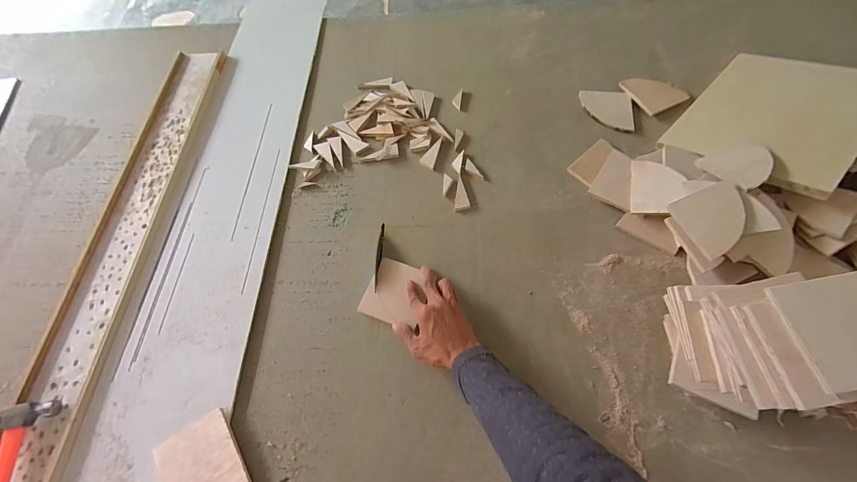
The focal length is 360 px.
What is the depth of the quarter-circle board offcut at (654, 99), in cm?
75.8
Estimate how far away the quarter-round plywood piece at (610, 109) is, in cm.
74.6
